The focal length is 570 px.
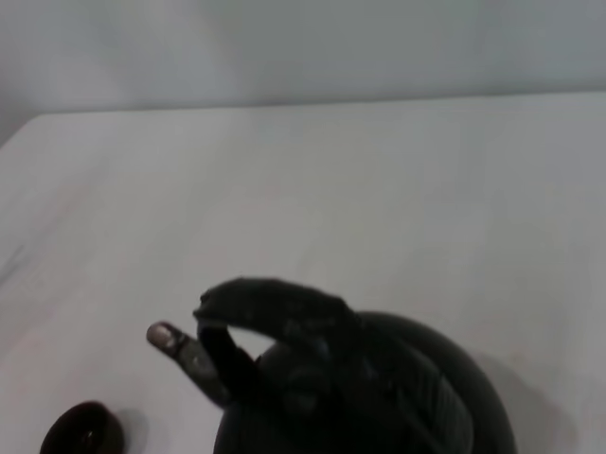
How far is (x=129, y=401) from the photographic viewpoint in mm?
404

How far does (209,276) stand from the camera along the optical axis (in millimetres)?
456

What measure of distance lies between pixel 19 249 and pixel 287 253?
1.097 ft

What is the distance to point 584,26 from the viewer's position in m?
0.40

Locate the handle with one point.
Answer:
(276,306)

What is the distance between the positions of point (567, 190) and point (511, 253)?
59 mm

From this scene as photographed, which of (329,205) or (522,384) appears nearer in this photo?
(522,384)

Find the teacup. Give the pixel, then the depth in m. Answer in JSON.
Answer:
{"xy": [83, 430], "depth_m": 0.390}

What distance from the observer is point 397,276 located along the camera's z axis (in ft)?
1.24

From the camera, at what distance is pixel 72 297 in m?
0.51

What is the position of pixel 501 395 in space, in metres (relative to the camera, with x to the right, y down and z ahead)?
(0.100, 0.087, 0.301)

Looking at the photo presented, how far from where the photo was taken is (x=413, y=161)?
0.45 metres

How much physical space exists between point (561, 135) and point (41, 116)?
71.8cm

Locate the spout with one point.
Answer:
(181,345)

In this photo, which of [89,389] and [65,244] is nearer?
[89,389]

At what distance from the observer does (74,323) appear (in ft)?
1.60

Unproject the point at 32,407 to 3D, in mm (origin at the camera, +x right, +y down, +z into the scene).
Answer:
(-211, 136, 441)

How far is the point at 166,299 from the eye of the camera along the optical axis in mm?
460

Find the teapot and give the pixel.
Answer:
(369, 398)

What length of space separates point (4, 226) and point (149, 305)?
0.30 meters

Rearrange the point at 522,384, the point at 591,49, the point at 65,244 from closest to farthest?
the point at 522,384 → the point at 591,49 → the point at 65,244
